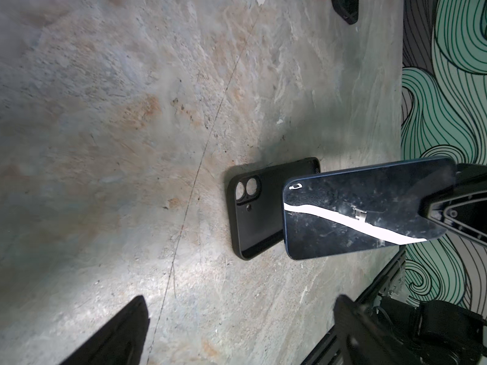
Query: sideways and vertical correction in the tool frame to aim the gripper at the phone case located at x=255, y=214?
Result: 1.8 cm to the right, 2.4 cm down.
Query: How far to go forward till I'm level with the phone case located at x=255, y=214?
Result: 10.7 cm.
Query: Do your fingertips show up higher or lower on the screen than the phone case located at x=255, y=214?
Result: Lower.
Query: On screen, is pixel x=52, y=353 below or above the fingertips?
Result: Below.
